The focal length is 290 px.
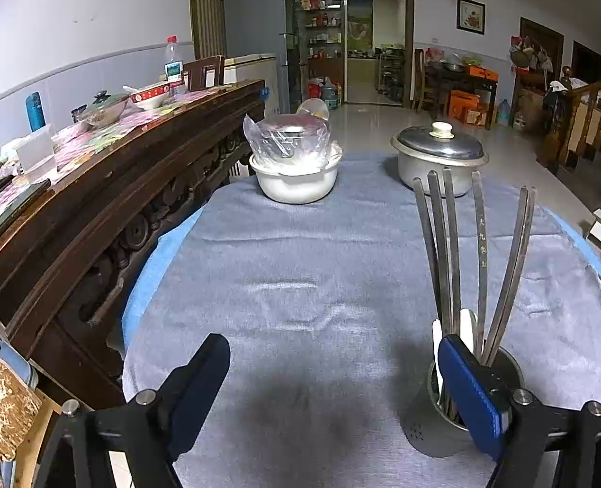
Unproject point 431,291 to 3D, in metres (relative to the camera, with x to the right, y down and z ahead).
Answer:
(0.175, 0.064, 0.360)

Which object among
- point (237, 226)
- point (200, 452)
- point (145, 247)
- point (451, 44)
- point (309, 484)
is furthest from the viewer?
point (451, 44)

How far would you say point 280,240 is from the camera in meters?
0.474

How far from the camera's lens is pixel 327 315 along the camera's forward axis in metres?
0.347

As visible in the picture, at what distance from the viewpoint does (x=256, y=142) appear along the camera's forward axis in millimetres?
504

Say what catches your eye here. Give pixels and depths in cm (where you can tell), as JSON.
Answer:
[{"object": "lidded metal pot", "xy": [441, 158], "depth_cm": 48.7}, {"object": "holder", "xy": [451, 407]}, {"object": "chopsticks", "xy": [479, 260]}, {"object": "plastic-wrapped dish", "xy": [296, 161], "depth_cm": 49.2}, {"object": "dark wooden sideboard", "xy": [110, 198], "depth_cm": 35.7}]

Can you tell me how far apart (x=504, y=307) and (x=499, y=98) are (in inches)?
197.98

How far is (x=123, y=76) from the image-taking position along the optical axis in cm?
129.6

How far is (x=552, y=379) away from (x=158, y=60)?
94.58 inches

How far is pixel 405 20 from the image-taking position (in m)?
3.369

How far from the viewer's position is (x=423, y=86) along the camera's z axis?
3.597 meters

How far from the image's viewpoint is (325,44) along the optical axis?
3.744 metres

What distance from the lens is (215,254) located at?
455 mm

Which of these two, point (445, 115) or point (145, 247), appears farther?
point (445, 115)

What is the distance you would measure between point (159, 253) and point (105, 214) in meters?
0.129

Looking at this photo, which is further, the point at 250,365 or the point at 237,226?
the point at 237,226

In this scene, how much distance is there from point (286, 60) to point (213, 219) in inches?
101.74

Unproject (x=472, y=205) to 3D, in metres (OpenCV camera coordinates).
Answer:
(0.356, -0.086, 0.526)
